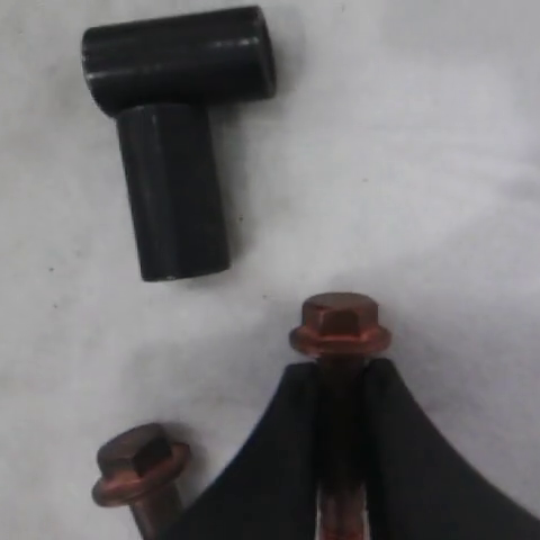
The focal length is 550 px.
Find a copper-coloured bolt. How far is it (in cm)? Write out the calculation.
Pixel: (142, 464)
Endpoints: (103, 445), (181, 504)
Apparent span = √((181 - 103)² + (504 - 445)²) = 98 px
True span ≈ 2.0 cm
Distance from the camera = focal length × true span / apparent span = 550 × 2.0 / 98 = 11.2 cm
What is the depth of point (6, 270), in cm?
11.5
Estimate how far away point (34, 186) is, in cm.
11.3
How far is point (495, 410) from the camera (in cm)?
11.6
